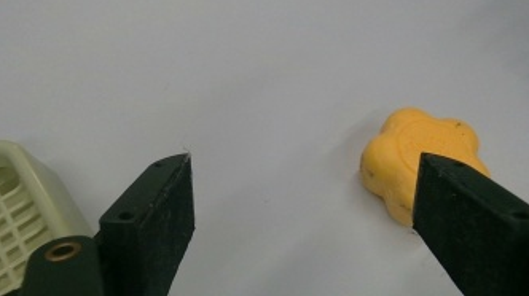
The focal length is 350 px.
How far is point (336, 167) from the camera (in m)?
0.210
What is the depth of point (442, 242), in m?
0.088
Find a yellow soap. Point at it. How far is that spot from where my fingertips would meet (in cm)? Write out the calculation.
Where the fingertips would meet: pixel (297, 179), depth ~ 11.4 cm
Yellow soap: pixel (415, 134), depth ~ 18.0 cm
Forward = object depth - fingertip depth = 18.0 - 11.4 = 6.6 cm
Right of the fingertips ~ 6.7 cm
Down from the fingertips ~ -1.9 cm
Total distance = sqrt(forward**2 + right**2 + down**2) = sqrt(6.6**2 + 6.7**2 + (-1.9)**2) = 9.6 cm
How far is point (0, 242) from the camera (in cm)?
17.1
